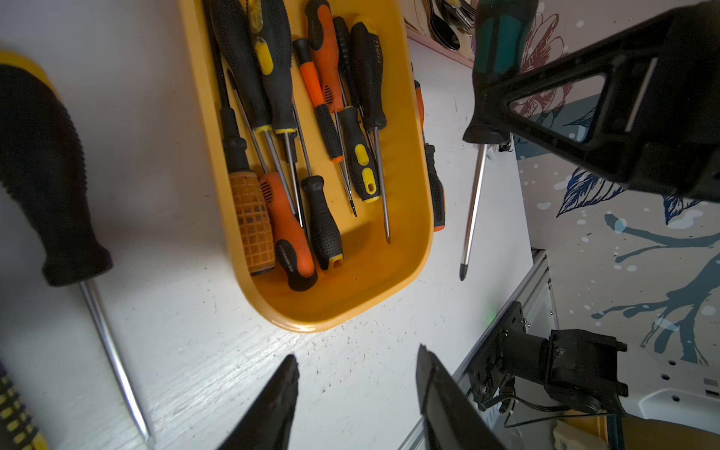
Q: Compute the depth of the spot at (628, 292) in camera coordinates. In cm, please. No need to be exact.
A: 53 centimeters
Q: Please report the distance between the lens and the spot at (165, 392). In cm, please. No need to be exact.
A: 15 centimeters
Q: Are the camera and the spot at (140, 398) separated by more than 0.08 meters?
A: yes
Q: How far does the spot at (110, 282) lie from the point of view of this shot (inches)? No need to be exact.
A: 5 inches
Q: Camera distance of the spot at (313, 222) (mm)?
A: 200 millimeters
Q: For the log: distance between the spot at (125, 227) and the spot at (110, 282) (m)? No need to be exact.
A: 0.03 meters
